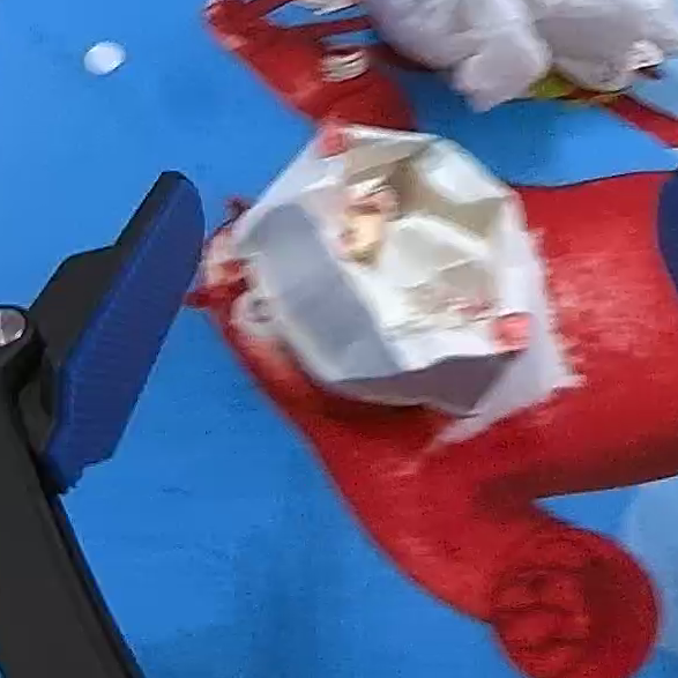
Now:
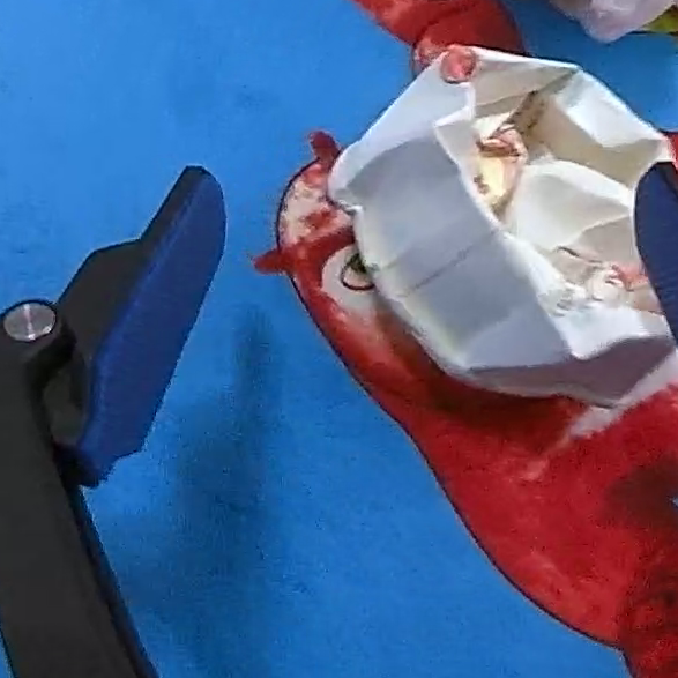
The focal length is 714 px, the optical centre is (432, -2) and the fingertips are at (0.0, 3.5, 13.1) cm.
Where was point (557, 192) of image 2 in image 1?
[413, 241]
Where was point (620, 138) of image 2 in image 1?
[469, 197]
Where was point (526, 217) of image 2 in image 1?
[389, 262]
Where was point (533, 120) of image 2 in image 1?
[405, 182]
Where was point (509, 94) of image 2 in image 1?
[380, 162]
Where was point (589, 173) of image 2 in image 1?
[444, 225]
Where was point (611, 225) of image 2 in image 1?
[461, 267]
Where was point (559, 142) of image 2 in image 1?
[424, 200]
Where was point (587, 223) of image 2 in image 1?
[440, 266]
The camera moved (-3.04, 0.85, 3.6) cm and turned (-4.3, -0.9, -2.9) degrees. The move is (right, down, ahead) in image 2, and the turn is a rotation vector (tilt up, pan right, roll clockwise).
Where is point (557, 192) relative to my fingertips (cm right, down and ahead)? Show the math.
In image 1: (413, 241)
Lens distortion: small
Corrected for the turn = (413, 241) rotated by (4.3, 0.9, 2.9) degrees = (414, 182)
Shift in x = 414 - 557 = -143 px
Pixels from centre = 414 - 432 = -18 px
Depth = (focal length * move right - pixels from centre * move ahead) / shift = (714 * (-3.04) - (-18) * 3.6) / (-143) = (-2170.56 - (-64.8)) / (-143) = -2105.76 / (-143) = 14.7 cm
Right of the camera ≈ 2.7 cm
Down from the camera ≈ 4.2 cm
Offset = (right, down, depth) - fingertips = (2.7, 4.2, 14.7) - (0.0, 3.5, 13.1) = (2.7, 0.7, 1.6) cm
Between the fingers? maybe
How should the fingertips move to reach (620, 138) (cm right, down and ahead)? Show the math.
In image 1: (469, 197)
Lens distortion: small
Corrected for the turn = (469, 197) rotated by (4.3, 0.9, 2.9) degrees = (471, 142)
Shift in x = 471 - 620 = -149 px
Pixels from centre = 471 - 432 = 39 px
Depth = (focal length * move right - pixels from centre * move ahead) / shift = (714 * (-3.04) - 39 * 3.6) / (-149) = (-2170.56 - 140.4) / (-149) = -2310.96 / (-149) = 15.5 cm
Right of the camera ≈ 4.2 cm
Down from the camera ≈ 3.2 cm
Offset = (right, down, depth) - fingertips = (4.2, 3.2, 15.5) - (0.0, 3.5, 13.1) = (4.2, -0.3, 2.4) cm
Between the fingers? no
